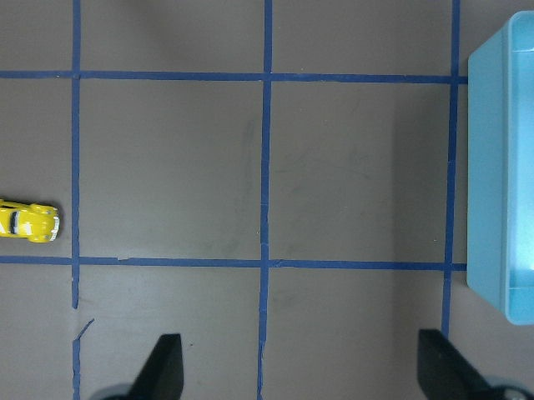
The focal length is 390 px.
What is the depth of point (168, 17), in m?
0.488
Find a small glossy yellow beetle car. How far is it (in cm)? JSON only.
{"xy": [34, 222], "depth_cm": 48.6}
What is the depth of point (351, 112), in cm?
49.4
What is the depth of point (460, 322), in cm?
50.8
